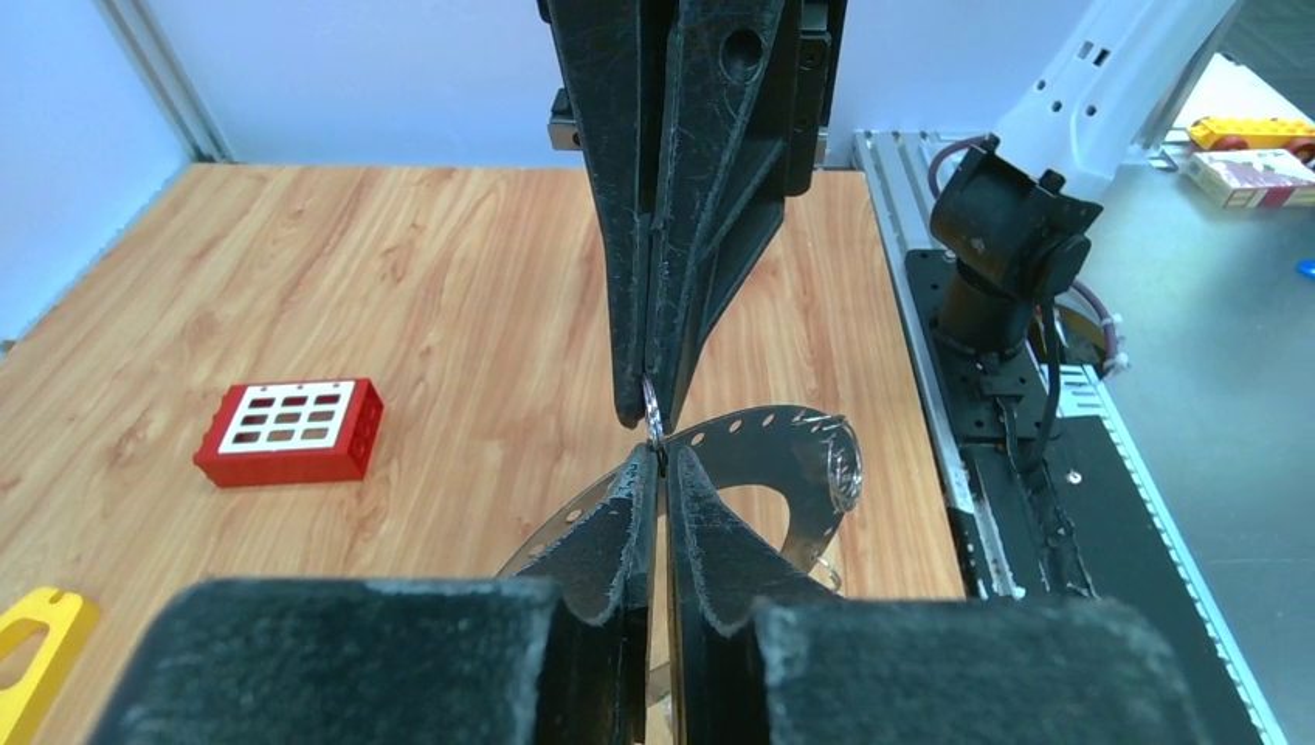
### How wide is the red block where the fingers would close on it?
roughly 6.9 centimetres

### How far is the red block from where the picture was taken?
roughly 42.7 centimetres

